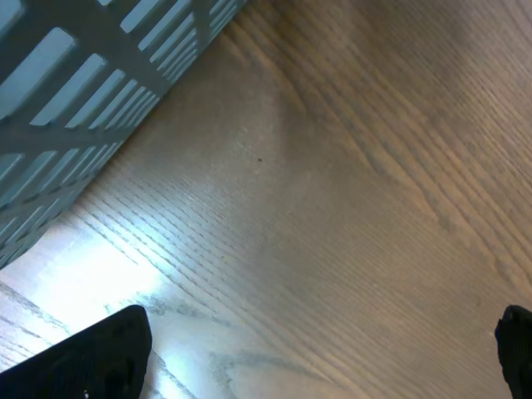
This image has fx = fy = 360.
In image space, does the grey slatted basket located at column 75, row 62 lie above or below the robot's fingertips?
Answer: above
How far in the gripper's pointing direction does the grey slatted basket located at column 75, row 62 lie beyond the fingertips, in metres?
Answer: 0.047 metres
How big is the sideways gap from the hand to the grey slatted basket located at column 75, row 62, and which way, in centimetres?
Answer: left 7.5 centimetres
